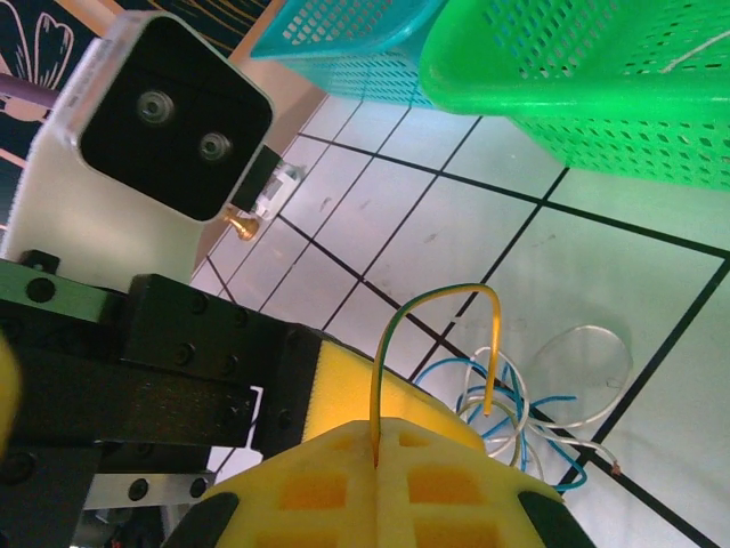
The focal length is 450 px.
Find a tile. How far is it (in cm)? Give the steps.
Pixel: (373, 208)
Opposite edges: (338, 256), (404, 166)
Span in pixels = √((404 − 338)² + (256 − 166)²) = 112 px
Real span ≈ 9.3 cm
Distance = focal length × real span / span in pixels = 450 × 9.3 / 112 = 37.4 cm
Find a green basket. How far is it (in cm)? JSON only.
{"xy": [609, 56], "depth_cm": 27.0}
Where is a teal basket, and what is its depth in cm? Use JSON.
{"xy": [356, 48], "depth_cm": 28.7}
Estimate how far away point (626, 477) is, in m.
0.170
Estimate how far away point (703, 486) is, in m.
0.154
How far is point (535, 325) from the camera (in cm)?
22.7
